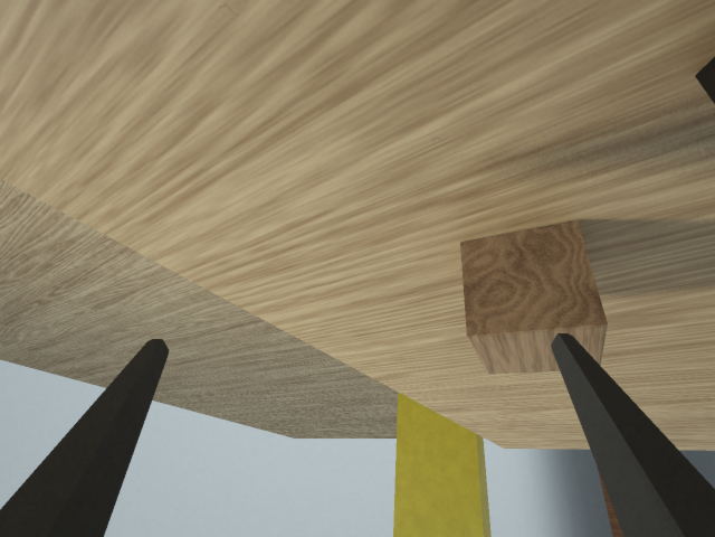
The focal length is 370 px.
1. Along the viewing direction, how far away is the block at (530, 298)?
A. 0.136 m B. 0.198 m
A
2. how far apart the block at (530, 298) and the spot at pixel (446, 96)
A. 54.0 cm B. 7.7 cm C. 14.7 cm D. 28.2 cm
B
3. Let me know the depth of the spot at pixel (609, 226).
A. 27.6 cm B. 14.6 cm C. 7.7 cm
B
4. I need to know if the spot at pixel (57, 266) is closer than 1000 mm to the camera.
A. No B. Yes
A
